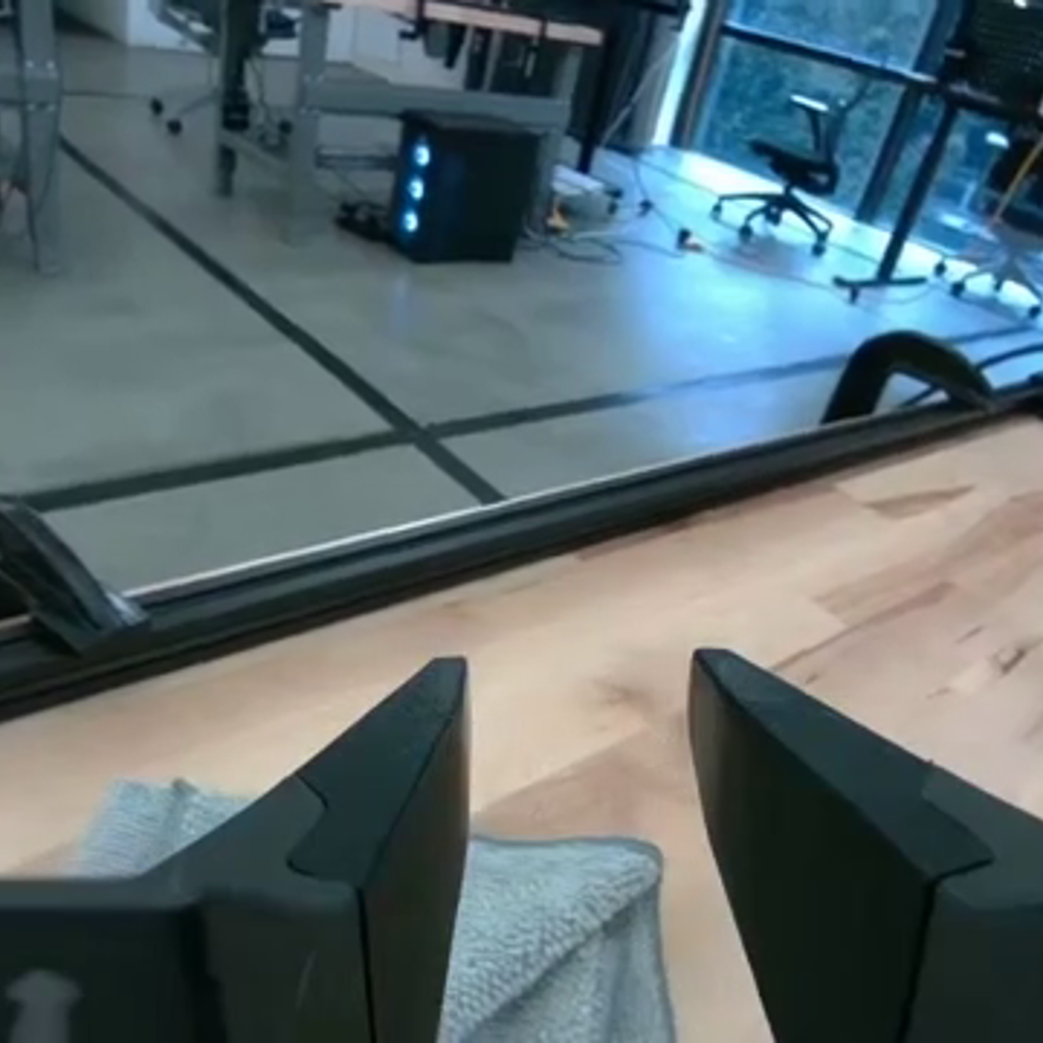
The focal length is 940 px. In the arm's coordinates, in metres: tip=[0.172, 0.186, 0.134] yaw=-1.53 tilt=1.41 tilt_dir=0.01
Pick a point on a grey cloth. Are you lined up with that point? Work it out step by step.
Grey cloth: pixel (554, 966)
Going straight down, the gripper lands: below the image
Offset right in the image ≈ 0.033 m
Offset up in the image ≈ 0.059 m
Image right, in the arm's axes = (cos(yaw), sin(yaw)) = (cos(-1.53), sin(-1.53)) = (0.041, -0.999)
Image up, in the arm's axes = (-sin(yaw), cos(yaw)) = (0.999, 0.041)
Move = offset right · image right + offset up · image up = 0.033 · (0.041, -0.999) + 0.059 · (0.999, 0.041) = (0.060, -0.031) m
Target = tip + move = (0.172, 0.186) + (0.060, -0.031) = (0.232, 0.155) m
Distance to move = √(0.060² + (-0.031)²) = 0.068 m
Lined up (within 0.02 m)? 0.068 ≥ 0.02, so no
